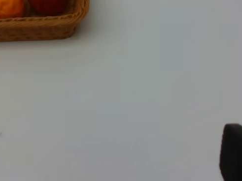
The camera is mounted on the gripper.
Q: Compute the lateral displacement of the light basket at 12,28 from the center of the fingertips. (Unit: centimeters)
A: left: 14.4 centimeters
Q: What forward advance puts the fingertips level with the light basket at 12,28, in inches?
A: 15.4 inches
